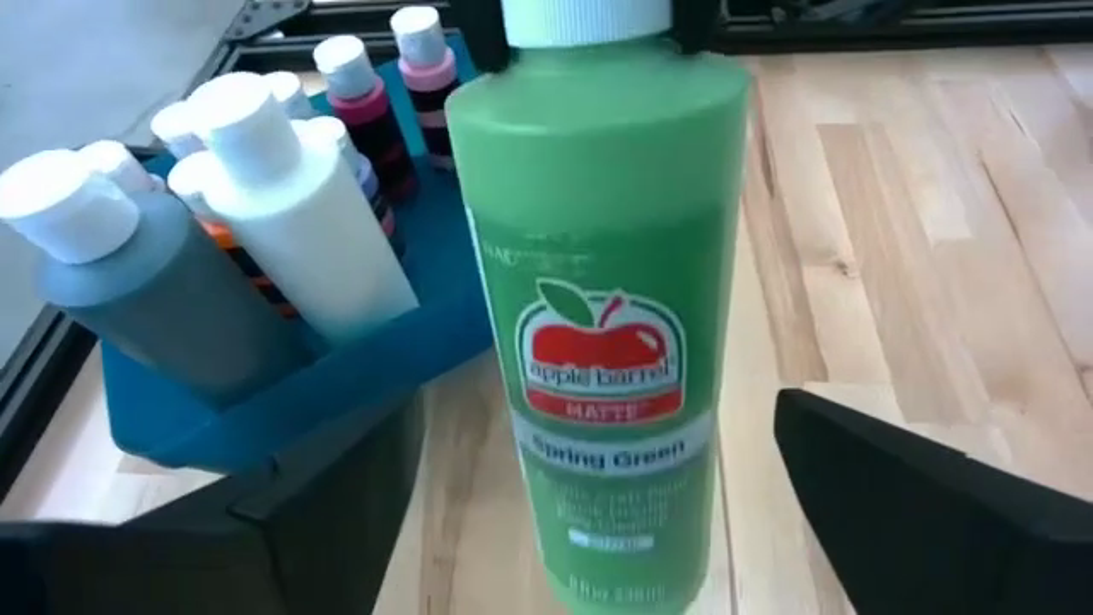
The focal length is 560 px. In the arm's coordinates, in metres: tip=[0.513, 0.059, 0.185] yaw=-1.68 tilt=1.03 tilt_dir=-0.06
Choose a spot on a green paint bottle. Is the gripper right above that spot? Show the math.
Green paint bottle: pixel (598, 325)
Spot straight below the gripper: (602, 409)
Error right in the picture ≈ 0.000 m
Error up in the picture ≈ 0.000 m
Picture right, in the arm's axes = (cos(yaw), sin(yaw)) = (cos(-1.68), sin(-1.68)) = (-0.109, -0.994)
Picture up, in the arm's axes = (-sin(yaw), cos(yaw)) = (0.994, -0.109)
Move = error right · picture right + error up · picture up = 0.000 · (-0.109, -0.994) + 0.000 · (0.994, -0.109) = (0.000, 0.000) m
Target = tip + move = (0.513, 0.059) + (0.000, 0.000) = (0.513, 0.059) m
Length of the move = √(0.000² + 0.000²) = 0.000 m
Lined up (within 0.02 m)? 0.000 < 0.02, so yes
